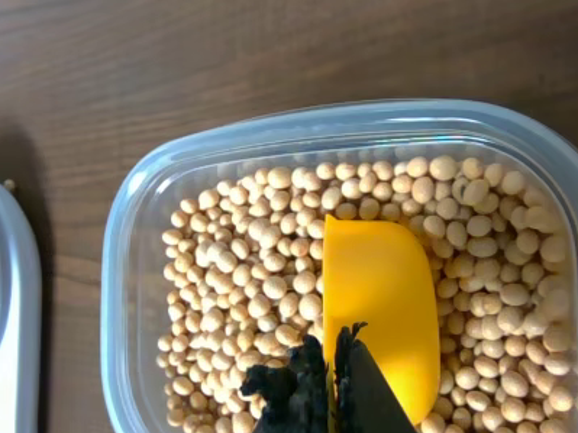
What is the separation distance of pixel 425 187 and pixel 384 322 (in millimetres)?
42

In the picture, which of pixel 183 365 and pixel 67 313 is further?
pixel 67 313

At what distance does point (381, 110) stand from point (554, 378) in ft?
0.267

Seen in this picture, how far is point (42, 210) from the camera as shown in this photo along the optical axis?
12.68 inches

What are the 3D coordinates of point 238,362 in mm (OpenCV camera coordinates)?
(-17, 50, 161)

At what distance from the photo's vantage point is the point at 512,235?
0.407ft

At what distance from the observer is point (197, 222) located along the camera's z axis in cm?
17.5

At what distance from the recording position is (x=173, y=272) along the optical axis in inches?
6.99

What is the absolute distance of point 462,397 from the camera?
13.0 cm

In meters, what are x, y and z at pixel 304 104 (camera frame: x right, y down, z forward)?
(0.008, -0.052, 0.217)

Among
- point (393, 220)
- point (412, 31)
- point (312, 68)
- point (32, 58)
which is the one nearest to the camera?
point (393, 220)

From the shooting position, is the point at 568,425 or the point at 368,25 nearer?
the point at 568,425

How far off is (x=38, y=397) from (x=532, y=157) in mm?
321

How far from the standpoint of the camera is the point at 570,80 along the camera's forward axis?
0.522 ft

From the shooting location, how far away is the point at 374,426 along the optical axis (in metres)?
0.062

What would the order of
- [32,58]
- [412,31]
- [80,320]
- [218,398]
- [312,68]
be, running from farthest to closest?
1. [32,58]
2. [80,320]
3. [312,68]
4. [412,31]
5. [218,398]

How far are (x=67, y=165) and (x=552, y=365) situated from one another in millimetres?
294

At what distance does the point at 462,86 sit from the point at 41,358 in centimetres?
30.2

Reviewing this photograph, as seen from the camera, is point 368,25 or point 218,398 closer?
point 218,398

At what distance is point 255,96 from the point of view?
0.232 meters

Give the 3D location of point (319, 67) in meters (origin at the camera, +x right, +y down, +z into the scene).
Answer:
(0.014, -0.068, 0.214)

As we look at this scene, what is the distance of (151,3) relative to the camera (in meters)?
0.276

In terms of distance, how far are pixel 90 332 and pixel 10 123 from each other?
0.168 metres
